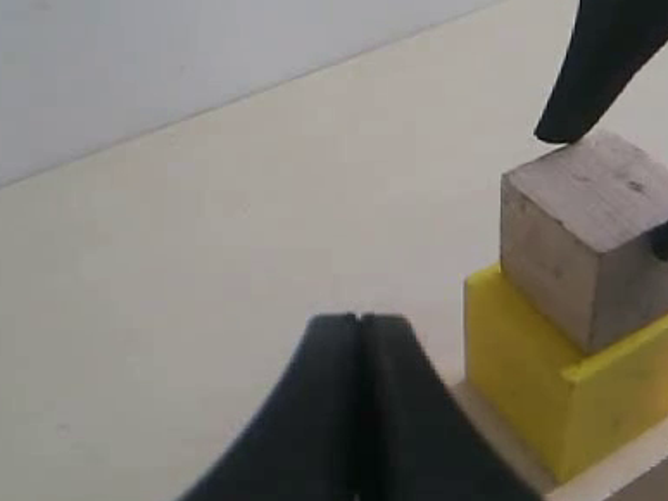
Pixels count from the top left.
Is the spot at pixel 570,73 in excess of 0.62 m from the lens? Reply YES or NO.
NO
Is the spot at pixel 125,280 more remote from the camera than the spot at pixel 615,254? Reply YES or NO.
YES
Let me check the distance from the spot at pixel 615,254 to the spot at pixel 570,73. In meters, please.
0.065 m
What's the distance from my viewpoint to the spot at pixel 38,254? In meters, please.
0.588 m
Could you estimate how far the spot at pixel 111,348 is from the camera? In meters, please.
0.522 m
Please tell me the depth of the spot at pixel 480,425 as seen from the camera. In meters, please.
0.361 m
How far is the spot at pixel 256,0 from where the picture was taken? In meters, please.
0.656 m
The spot at pixel 38,254 from the spot at pixel 256,0, distance? In meters, please.
0.251 m
